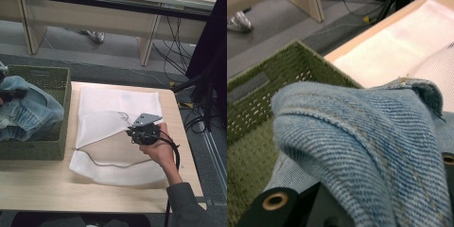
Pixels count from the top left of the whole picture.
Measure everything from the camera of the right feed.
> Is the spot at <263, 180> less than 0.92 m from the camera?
yes
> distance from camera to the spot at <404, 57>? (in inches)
19.5 in
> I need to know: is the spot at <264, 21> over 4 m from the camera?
no
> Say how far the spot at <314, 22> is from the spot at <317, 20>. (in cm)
3.3 cm
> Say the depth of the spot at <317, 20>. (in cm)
200.5 cm
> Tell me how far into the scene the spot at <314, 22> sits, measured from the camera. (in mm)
2010 mm
